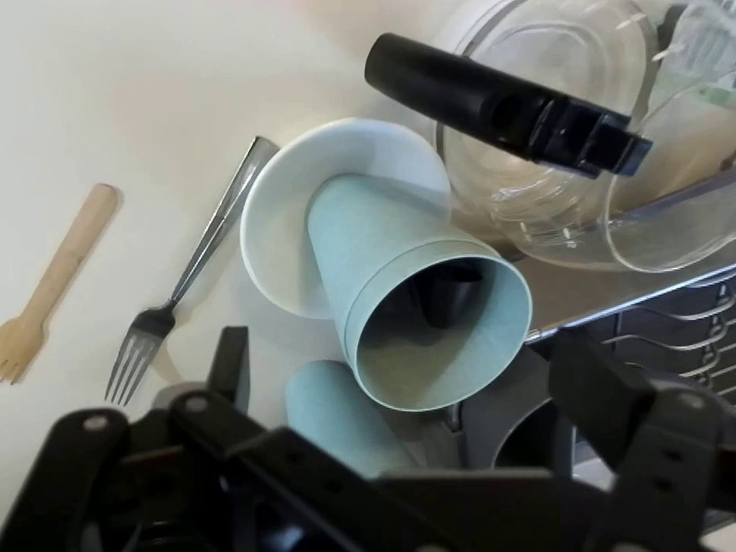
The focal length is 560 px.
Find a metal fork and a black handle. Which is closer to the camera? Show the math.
Metal fork: at (153, 323), depth ≈ 38.2 cm
Black handle: at (558, 131), depth ≈ 22.5 cm
Depths: 22.5 < 38.2
Answer: black handle
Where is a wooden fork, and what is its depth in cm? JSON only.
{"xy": [20, 336], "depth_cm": 36.7}
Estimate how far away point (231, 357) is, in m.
0.137
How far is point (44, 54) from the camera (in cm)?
28.8
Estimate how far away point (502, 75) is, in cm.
22.6
